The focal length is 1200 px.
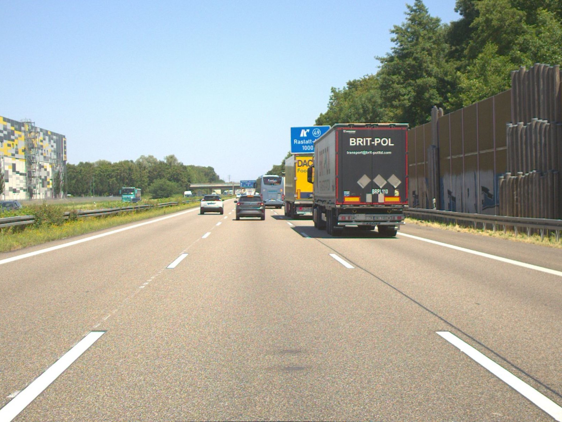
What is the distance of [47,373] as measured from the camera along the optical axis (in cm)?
1020

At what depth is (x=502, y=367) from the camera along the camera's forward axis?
10757 mm

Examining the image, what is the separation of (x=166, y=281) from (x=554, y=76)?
3184 cm

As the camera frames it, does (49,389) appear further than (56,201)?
No

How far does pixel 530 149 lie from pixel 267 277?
30.0 m

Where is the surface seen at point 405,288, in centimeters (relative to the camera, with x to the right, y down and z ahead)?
(204, 126, 1982)

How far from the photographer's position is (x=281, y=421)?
813cm

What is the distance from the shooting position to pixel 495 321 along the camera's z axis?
48.5 feet

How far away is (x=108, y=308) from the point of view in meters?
16.2

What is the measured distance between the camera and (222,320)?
48.3 ft

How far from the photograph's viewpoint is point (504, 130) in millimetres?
54863

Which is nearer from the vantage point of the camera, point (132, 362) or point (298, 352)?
point (132, 362)

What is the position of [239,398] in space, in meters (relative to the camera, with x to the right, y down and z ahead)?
(-0.31, 1.41, 9.11)

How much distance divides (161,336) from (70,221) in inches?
1446

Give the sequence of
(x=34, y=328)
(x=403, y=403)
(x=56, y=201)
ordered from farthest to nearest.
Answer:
(x=56, y=201)
(x=34, y=328)
(x=403, y=403)

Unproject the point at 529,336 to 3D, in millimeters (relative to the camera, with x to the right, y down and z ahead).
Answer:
(2702, 1349, 13114)

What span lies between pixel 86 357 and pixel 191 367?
1277mm

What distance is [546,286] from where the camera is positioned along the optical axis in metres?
20.3

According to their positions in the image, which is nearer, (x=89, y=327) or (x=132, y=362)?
(x=132, y=362)

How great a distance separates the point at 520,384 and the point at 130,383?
10.4 ft

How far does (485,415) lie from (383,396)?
1.03m

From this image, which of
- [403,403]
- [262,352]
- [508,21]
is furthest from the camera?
[508,21]

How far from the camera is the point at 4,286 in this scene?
19.8 m
